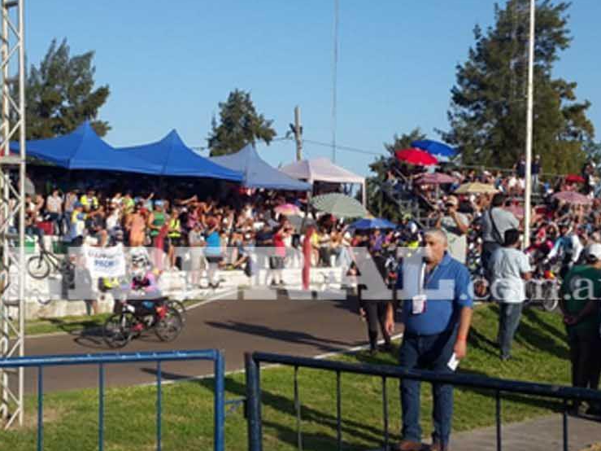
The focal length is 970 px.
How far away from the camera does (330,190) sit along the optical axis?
3498 cm

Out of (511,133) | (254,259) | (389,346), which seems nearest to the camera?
(389,346)

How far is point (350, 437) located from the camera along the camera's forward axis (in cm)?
886

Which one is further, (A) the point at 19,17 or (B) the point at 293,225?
(B) the point at 293,225

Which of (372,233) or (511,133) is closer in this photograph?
(372,233)

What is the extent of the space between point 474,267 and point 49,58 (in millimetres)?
37802

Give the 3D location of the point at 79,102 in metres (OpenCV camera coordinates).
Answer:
(-12.04, -6.66, 52.27)

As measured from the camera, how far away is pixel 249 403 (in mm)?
4507

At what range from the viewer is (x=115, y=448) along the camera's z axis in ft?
26.4

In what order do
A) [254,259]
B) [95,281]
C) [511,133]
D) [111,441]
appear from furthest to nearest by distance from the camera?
[511,133] → [254,259] → [95,281] → [111,441]

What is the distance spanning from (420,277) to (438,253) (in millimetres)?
254

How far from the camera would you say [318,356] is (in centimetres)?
1358

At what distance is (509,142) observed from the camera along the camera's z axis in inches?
2205

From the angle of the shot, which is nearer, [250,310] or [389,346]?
[389,346]

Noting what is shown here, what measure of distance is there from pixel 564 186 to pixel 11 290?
32.5 metres

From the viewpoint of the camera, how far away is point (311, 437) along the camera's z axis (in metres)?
8.73

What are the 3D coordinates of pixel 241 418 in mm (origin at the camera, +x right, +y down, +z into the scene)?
(-602, 1955, 9784)

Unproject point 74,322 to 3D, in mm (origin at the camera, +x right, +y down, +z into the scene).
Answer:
(-4046, 1740, 17142)

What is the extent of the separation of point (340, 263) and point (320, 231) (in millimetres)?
1272

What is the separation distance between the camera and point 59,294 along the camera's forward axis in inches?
730

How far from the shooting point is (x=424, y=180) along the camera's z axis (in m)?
35.4

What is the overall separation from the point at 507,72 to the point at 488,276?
42906mm

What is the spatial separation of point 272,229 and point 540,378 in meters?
14.7
